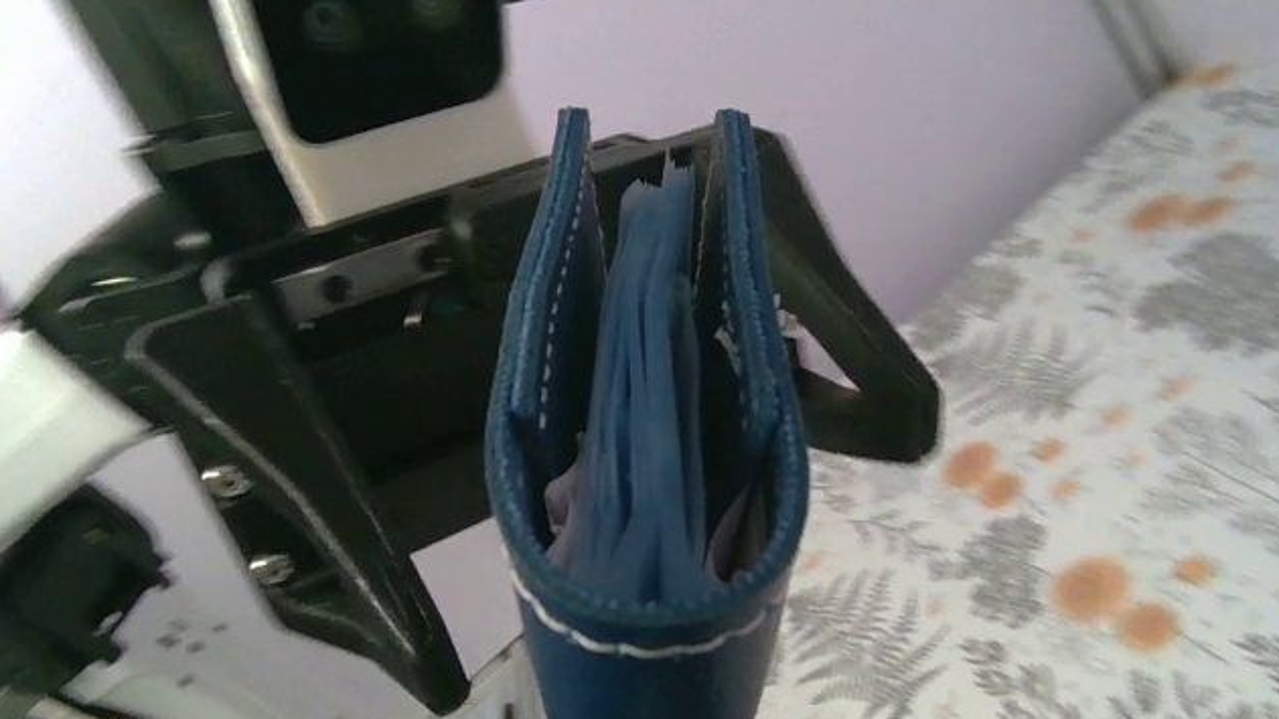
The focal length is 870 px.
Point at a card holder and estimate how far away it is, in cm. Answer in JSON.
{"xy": [645, 420], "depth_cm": 6.1}
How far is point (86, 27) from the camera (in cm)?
21.4
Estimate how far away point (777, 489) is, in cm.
5.7
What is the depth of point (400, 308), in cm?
18.1
